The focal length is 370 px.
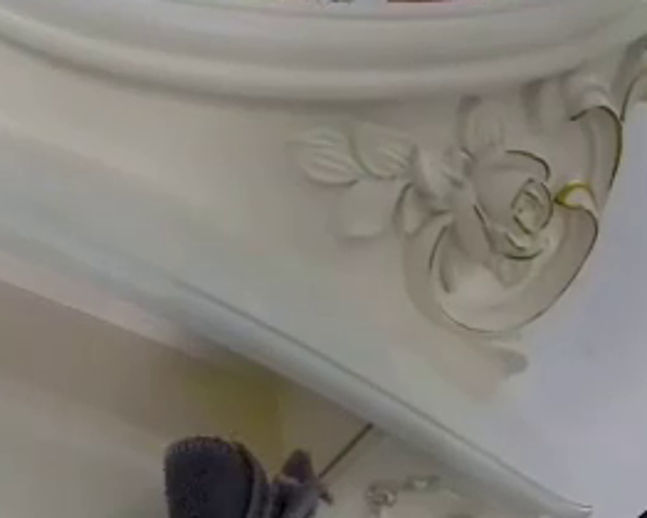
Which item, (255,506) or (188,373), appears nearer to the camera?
(255,506)

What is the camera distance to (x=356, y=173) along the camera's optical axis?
0.743ft

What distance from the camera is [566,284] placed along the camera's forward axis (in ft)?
0.895

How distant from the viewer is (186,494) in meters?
0.089

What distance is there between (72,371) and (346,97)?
7.82 inches

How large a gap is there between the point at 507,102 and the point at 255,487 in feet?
0.807

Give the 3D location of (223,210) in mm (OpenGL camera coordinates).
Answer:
(-55, 29, -218)

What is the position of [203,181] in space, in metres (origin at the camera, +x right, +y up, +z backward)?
(-0.064, 0.046, -0.211)

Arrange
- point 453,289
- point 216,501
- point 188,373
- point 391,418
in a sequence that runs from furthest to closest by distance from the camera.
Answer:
point 453,289 > point 188,373 > point 391,418 > point 216,501

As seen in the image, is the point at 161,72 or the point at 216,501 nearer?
the point at 216,501

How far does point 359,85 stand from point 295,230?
0.279ft

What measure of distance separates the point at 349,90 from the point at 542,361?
30.5cm

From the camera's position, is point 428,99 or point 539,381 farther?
point 539,381

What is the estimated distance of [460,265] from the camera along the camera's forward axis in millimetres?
253

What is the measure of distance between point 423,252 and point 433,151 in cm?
6.0

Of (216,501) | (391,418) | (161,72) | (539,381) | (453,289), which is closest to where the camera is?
(216,501)

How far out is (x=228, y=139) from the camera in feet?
0.679

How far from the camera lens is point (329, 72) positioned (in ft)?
0.648

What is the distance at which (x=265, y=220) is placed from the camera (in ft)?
0.736

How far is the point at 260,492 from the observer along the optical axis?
0.092 metres

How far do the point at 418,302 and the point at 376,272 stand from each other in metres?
0.037

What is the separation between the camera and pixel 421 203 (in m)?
0.238

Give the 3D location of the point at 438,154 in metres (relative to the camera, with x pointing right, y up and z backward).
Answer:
(0.066, 0.062, -0.232)
